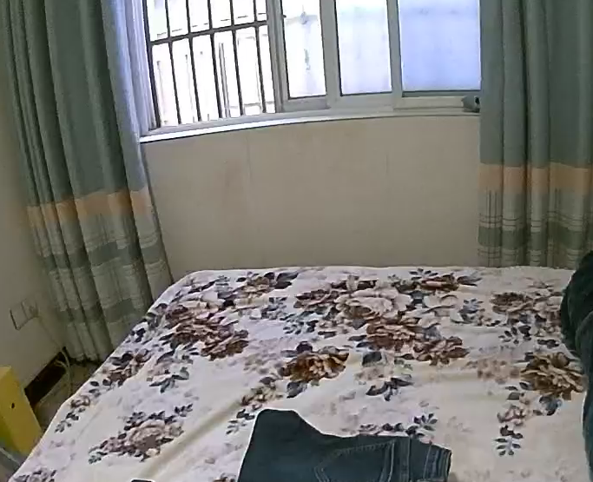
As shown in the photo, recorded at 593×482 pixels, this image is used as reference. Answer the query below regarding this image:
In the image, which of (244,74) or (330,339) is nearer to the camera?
(330,339)

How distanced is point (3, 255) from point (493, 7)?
210.1 cm

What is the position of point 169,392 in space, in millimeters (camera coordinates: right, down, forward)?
(-320, 360, 1239)

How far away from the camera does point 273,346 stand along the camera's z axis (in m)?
1.362

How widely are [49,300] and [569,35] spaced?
2395 millimetres

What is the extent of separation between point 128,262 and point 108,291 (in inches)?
7.18

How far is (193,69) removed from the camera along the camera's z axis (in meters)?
2.134

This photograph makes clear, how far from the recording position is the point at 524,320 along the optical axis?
1293 millimetres

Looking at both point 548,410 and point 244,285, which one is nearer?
point 548,410

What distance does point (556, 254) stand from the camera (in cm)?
171.9

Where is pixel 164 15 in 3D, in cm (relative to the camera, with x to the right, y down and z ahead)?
(-58.9, -96.9, 207.5)

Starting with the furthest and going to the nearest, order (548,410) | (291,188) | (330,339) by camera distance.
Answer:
1. (291,188)
2. (330,339)
3. (548,410)

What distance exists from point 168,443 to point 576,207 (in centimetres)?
146.8

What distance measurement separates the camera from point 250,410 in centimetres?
113.1

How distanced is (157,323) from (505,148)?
1.246 m

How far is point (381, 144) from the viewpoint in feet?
5.940

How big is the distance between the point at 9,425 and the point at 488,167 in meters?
1.904

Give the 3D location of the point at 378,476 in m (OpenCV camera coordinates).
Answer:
(0.116, 0.349, 0.725)

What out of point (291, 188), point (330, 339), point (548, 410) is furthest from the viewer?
point (291, 188)

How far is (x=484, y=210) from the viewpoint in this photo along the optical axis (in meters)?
1.744

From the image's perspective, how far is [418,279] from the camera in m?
1.601

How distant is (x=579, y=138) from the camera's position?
1.545 m
